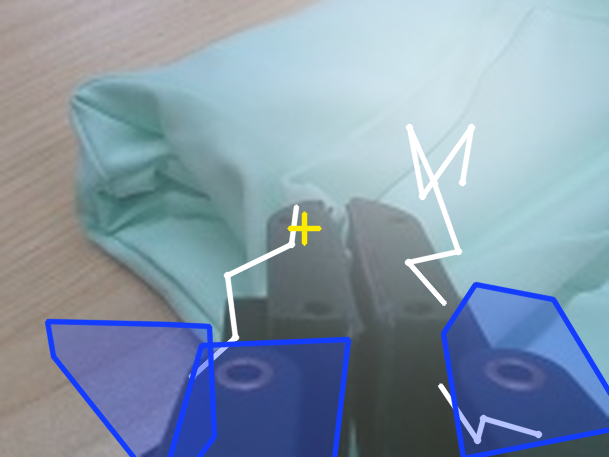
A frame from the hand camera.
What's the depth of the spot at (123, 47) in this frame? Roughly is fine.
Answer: 0.17 m
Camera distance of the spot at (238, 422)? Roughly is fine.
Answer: 0.06 m
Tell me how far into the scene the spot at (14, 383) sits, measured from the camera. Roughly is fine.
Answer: 0.13 m
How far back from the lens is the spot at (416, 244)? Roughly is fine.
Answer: 0.09 m
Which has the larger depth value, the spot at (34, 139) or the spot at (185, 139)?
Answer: the spot at (34, 139)
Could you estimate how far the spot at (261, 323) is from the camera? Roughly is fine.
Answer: 0.09 m
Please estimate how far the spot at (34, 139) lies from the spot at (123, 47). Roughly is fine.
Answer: 0.03 m
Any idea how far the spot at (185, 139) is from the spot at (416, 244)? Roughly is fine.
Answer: 0.06 m
